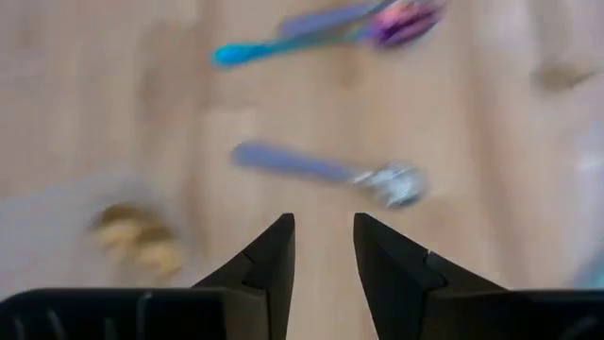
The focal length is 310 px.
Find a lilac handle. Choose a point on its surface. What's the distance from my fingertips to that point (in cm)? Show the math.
Where the fingertips would meet: at (329, 224), depth ≈ 10.9 cm
Lilac handle: at (257, 155), depth ≈ 25.3 cm
Forward = object depth - fingertip depth = 25.3 - 10.9 = 14.4 cm
Right of the fingertips ≈ -4.5 cm
Down from the fingertips ≈ -3.2 cm
Distance = √(forward² + right² + down²) = √(14.4² + (-4.5)² + (-3.2)²) = 15.4 cm
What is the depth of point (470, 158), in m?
0.287
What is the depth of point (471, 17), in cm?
31.5
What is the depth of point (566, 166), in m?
0.303
